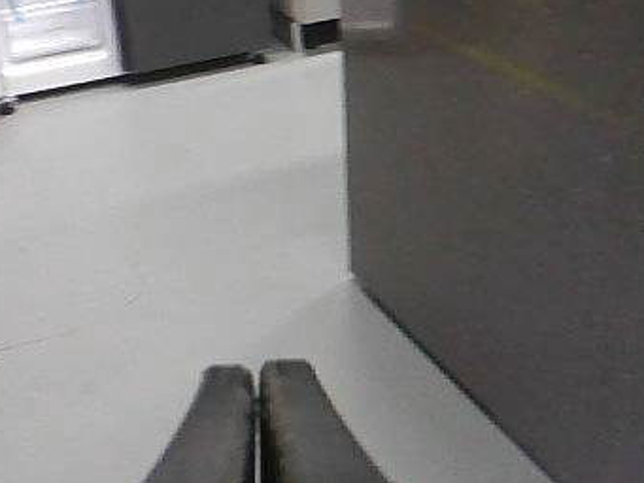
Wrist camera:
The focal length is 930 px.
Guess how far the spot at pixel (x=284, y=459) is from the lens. about 93 millimeters
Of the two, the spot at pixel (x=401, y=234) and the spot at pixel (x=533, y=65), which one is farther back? the spot at pixel (x=401, y=234)
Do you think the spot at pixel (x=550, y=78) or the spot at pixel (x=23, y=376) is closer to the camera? the spot at pixel (x=550, y=78)
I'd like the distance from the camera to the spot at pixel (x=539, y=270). about 1268 millimeters
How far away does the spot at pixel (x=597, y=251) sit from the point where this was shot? about 1152 millimeters
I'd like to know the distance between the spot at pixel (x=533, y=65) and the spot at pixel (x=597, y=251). about 238 millimeters
